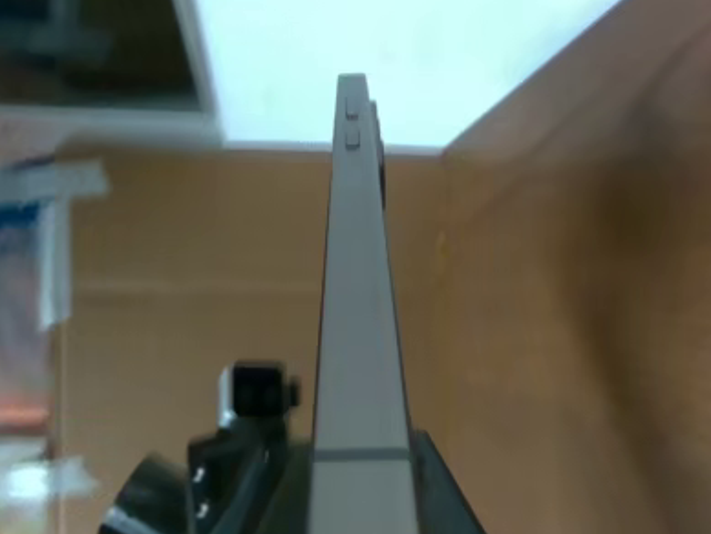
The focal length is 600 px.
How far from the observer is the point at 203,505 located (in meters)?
0.35

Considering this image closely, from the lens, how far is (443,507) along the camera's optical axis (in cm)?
7.3

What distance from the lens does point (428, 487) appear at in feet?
0.26

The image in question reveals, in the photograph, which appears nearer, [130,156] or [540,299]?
[540,299]

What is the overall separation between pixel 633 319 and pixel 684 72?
0.19 meters

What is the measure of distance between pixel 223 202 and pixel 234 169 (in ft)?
0.18

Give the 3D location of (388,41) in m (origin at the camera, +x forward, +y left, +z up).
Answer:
(0.587, -0.032, 0.224)

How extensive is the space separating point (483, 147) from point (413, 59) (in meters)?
0.20

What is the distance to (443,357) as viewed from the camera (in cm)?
95.1

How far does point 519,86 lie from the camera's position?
672 mm

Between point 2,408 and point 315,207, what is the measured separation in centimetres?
54.7

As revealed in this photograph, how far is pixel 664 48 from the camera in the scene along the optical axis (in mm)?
435

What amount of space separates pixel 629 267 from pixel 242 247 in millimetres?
584

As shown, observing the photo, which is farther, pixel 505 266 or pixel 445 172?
pixel 445 172

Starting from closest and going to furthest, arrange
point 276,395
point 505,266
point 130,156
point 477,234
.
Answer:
1. point 276,395
2. point 505,266
3. point 477,234
4. point 130,156

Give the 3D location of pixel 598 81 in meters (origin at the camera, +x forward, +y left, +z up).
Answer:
(0.520, -0.212, 0.162)

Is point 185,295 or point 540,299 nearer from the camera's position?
point 540,299

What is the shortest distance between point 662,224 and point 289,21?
1.224 ft

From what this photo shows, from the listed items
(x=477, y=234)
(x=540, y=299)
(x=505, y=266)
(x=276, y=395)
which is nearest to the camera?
(x=276, y=395)

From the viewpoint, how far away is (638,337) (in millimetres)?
466

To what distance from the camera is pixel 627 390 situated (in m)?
0.48

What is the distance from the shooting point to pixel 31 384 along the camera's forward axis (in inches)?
33.66

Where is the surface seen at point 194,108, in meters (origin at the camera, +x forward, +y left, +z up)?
(0.903, 0.247, 0.243)
